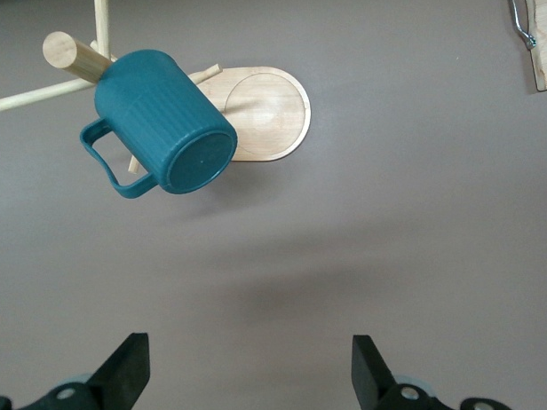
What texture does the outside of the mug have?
Fine ridges along its side
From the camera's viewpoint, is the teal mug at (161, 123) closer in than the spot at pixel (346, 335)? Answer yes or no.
Yes
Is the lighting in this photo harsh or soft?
The lighting is soft, with only faint, blurry shadows on the grey surface.
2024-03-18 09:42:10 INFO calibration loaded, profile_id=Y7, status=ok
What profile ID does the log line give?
The log line gives the profile ID as Y7.
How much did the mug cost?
I can't tell the mug's price from a photo.
